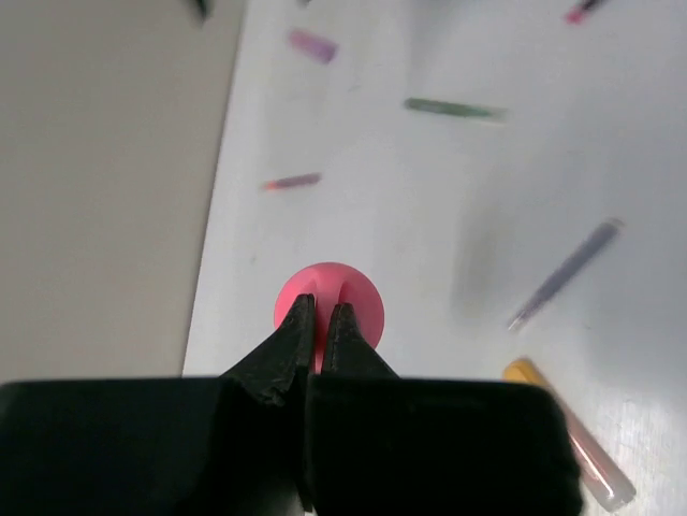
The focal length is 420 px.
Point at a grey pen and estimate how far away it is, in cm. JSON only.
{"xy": [604, 233], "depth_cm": 32.7}
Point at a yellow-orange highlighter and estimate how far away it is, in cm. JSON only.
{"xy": [607, 483], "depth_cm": 30.7}
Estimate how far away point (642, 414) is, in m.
0.299
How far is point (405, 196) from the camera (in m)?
0.461
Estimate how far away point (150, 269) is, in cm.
65.9
